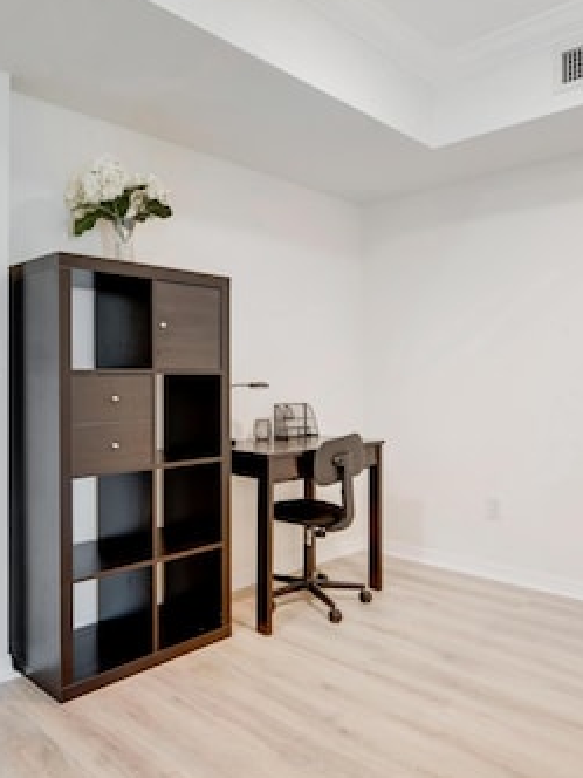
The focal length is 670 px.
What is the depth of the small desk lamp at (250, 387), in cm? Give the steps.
Edges: (234, 382), (234, 443)
Physical size ≈ 32.6 cm
Size in the image = 443 - 382 = 61 px
Distance = focal length · physical size / size in the image = 670 · 32.6 / 61 = 358.1 cm
